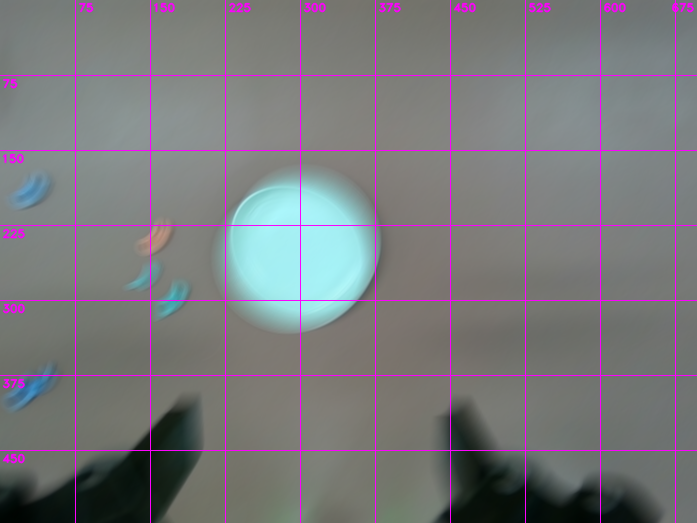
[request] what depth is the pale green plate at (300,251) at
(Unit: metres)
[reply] 0.580 m
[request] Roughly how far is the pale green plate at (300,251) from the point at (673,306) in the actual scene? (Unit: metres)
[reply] 0.535 m
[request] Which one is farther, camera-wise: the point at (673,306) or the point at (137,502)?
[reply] The point at (673,306)
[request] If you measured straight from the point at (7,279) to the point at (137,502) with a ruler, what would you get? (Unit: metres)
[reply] 0.671 m
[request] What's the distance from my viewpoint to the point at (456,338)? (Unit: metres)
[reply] 0.606 m
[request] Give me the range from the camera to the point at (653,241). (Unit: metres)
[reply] 0.577 m
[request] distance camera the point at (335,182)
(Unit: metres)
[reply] 0.567 m
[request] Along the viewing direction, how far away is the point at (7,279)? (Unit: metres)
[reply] 0.598 m
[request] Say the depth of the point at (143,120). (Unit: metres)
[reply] 0.553 m
